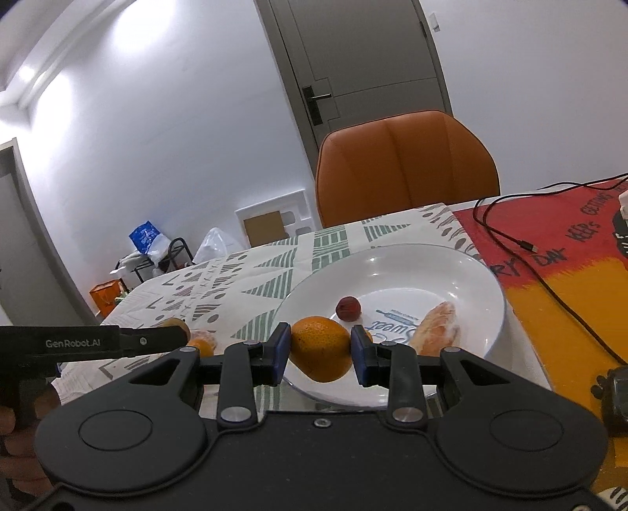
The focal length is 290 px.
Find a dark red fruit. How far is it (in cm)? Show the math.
Pixel: (347, 309)
Edges: (335, 309), (360, 309)
Span in pixels = 360 - 335 = 25 px
Actual span ≈ 2.4 cm
Depth = focal length × actual span / span in pixels = 290 × 2.4 / 25 = 27.8 cm
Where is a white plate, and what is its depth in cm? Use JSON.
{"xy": [397, 282], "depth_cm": 30.7}
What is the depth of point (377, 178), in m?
0.71
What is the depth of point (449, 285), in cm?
26.6
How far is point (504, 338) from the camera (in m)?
0.19
